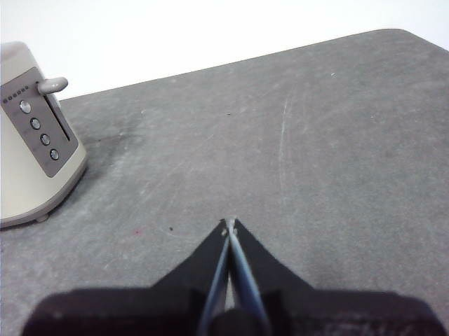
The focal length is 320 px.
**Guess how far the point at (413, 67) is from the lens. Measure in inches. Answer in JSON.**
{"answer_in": 19.7}

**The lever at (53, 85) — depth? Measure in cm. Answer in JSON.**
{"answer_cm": 36.1}

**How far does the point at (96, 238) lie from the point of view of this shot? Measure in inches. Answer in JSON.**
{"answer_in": 13.1}

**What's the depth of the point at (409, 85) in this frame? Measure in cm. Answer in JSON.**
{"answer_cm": 45.5}

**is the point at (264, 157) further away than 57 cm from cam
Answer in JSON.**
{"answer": false}

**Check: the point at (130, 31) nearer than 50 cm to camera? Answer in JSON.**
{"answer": false}

